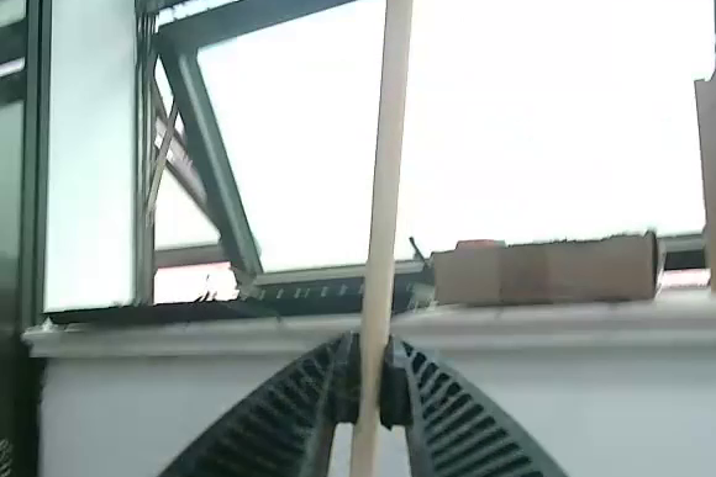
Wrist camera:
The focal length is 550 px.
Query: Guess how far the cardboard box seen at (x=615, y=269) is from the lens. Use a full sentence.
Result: In this image, the depth of the cardboard box seen at (x=615, y=269) is roughly 43.1 cm.
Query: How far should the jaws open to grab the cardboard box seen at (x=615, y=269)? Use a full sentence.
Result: The span of the cardboard box seen at (x=615, y=269) from edge to edge is 4.7 cm.
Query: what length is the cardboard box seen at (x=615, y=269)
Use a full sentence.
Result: The maximum extent of the cardboard box seen at (x=615, y=269) is roughly 17.6 cm.
